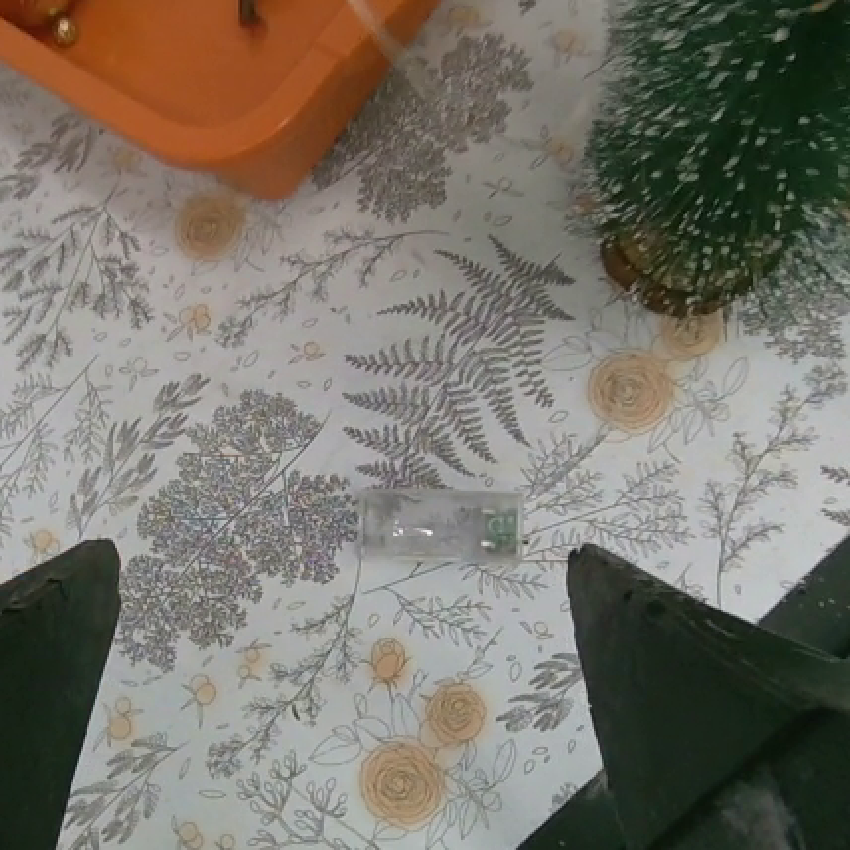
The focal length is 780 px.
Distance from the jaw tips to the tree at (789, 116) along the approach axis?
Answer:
14.2 cm
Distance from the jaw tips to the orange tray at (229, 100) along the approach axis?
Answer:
34.6 cm
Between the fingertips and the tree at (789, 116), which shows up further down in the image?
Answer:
the fingertips
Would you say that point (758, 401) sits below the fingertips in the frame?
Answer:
no
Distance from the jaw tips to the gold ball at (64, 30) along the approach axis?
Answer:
39.2 cm
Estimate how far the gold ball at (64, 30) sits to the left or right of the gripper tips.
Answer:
16.4 cm left
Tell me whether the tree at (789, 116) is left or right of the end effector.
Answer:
right
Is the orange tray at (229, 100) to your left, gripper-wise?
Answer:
yes
